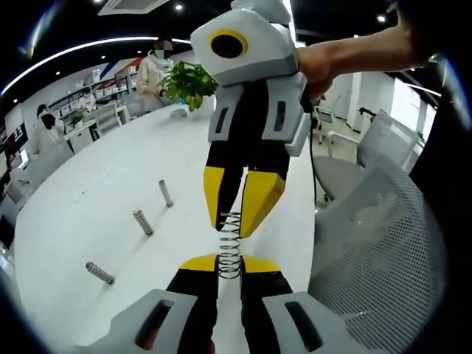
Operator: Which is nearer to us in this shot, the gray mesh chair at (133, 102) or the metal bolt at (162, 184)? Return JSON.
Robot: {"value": "metal bolt"}
